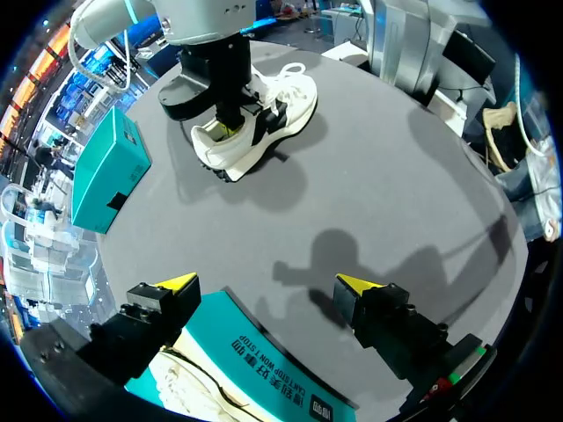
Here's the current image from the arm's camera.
What's the distance from my viewpoint to the surface at (394, 144)? In mm, please. No need to be exact. Tell me briefly. Answer: Around 298 millimeters.
Along the viewing direction, how far away is the surface at (272, 91)? In mm, please. No need to be exact. Tell me briefly. Answer: Looks like 273 millimeters.
the depth at the sneaker at (265, 123)? In mm, please. No need to be exact. Tell me briefly. Answer: Roughly 291 millimeters from the viewpoint.
